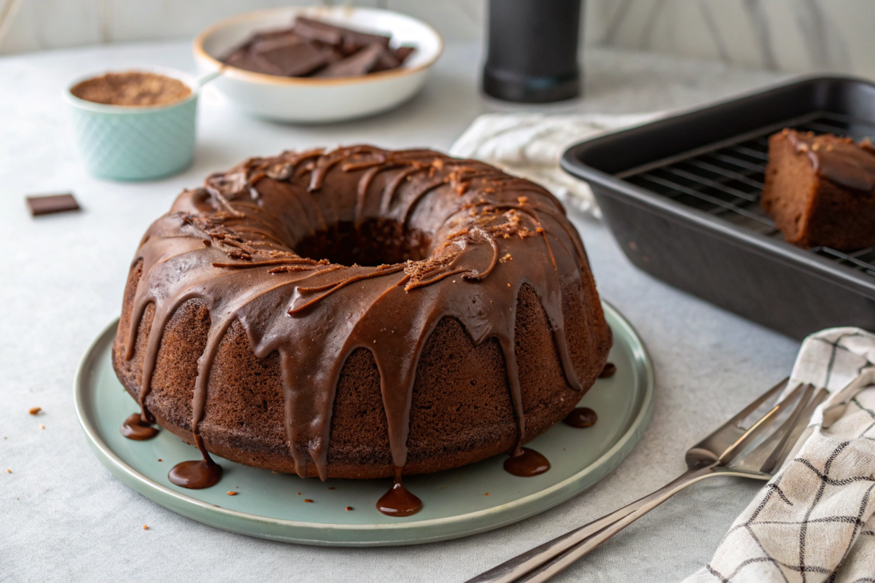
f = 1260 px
How much distance separates the camera from the chocolate bundt cake seen at (362, 314)? Roughly is fine.
58 centimetres

Find the depth of point (706, 86). Roughly is fine.
105 centimetres

Distance from the mint green plate seen at (332, 500) to the teal ramekin seen at (135, 134)? Roughly is fine.
36 centimetres

Tell me the distance between the chocolate bundt cake seen at (362, 314) and the white ceramic bowl seen at (319, 90). Roughly is fine.
38 centimetres

Q: distance between point (21, 447) and point (706, 86)? Roughly is fine.
65 centimetres

Taking depth into account, what's the distance between point (179, 118) and point (222, 136)? Roughly is fine.
9 centimetres

Which object, point (21, 447) or the white ceramic bowl seen at (319, 90), has more distance to the camera?
The white ceramic bowl seen at (319, 90)

Which is nearer to the camera, would you say: the mint green plate seen at (332, 500) or the teal ramekin seen at (135, 134)?
The mint green plate

